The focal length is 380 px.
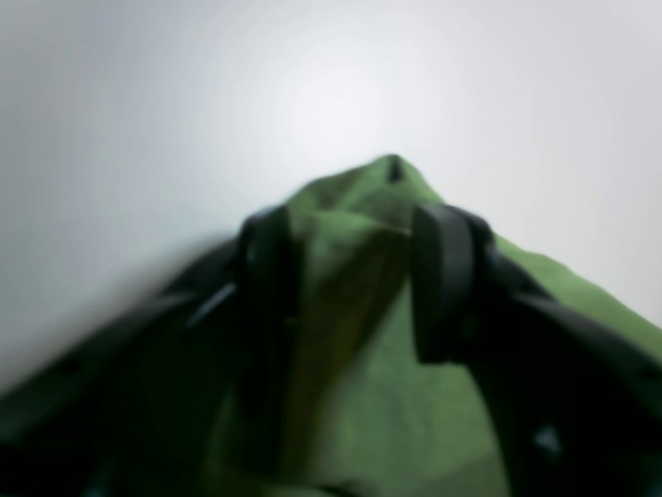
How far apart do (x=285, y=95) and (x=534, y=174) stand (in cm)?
13.3

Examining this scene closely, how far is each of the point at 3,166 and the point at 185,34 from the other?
0.213 feet

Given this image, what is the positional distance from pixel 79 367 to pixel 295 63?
118 mm

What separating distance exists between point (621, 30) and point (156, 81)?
261mm

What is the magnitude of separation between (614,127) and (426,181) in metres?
0.148

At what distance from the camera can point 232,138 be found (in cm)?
12.9

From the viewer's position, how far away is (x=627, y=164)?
0.721ft

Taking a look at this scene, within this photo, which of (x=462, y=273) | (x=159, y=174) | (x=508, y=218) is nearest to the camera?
(x=462, y=273)

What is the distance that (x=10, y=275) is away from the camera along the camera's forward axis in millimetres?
107

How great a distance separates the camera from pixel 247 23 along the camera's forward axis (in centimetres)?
13.0

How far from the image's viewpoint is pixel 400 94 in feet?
0.506

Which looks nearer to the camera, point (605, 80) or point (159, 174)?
point (159, 174)

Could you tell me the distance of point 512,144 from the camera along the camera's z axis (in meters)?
0.180

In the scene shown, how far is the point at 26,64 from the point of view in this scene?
108mm

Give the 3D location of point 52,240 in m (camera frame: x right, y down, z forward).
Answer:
(-0.078, -0.002, 0.111)

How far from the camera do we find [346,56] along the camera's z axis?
0.145m

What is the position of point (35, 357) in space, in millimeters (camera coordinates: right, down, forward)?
(-83, 31, 110)

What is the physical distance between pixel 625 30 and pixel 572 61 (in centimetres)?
6.1

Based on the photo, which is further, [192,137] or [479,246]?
[192,137]

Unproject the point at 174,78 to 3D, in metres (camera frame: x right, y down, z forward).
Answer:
(-0.049, -0.054, 0.122)

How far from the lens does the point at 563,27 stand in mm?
194

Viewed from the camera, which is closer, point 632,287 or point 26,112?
point 26,112

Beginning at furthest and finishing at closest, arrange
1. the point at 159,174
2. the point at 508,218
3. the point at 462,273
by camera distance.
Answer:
the point at 508,218 → the point at 159,174 → the point at 462,273
